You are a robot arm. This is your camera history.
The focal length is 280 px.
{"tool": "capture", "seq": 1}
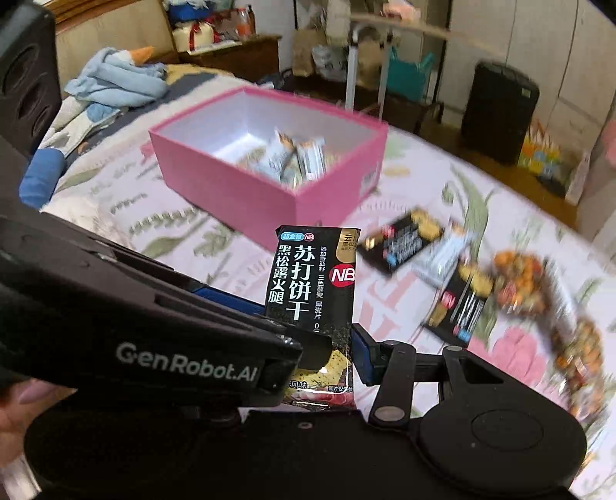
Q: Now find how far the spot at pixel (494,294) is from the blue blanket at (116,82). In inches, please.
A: Approximately 42.2 inches.
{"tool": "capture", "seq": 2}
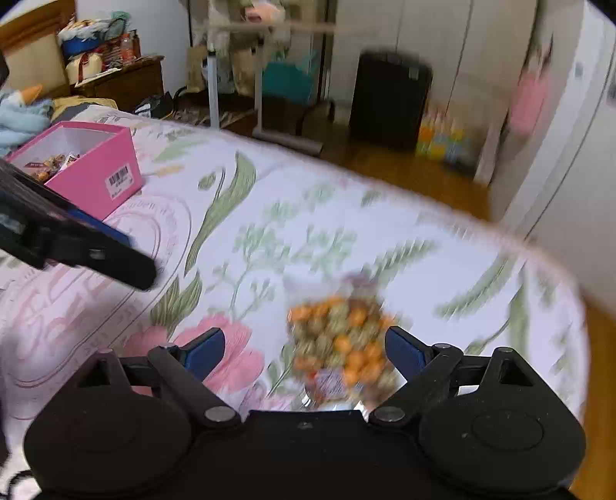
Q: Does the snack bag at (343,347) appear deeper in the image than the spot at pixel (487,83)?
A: No.
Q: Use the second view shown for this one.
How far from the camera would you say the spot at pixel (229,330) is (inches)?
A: Approximately 9.9 inches.
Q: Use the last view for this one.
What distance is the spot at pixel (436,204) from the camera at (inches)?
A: Approximately 45.5 inches.
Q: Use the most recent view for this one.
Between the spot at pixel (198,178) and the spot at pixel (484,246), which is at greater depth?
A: The spot at pixel (198,178).
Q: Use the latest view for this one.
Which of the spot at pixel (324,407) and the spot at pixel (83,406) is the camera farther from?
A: The spot at pixel (324,407).
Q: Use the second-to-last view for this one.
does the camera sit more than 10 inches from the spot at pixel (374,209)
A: Yes.
